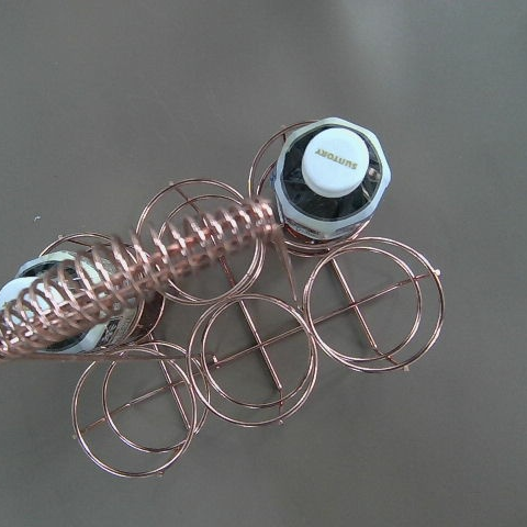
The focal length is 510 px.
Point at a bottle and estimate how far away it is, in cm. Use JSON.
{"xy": [331, 178], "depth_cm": 24.0}
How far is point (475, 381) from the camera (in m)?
0.426
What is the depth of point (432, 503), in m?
0.423
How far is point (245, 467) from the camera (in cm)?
44.4
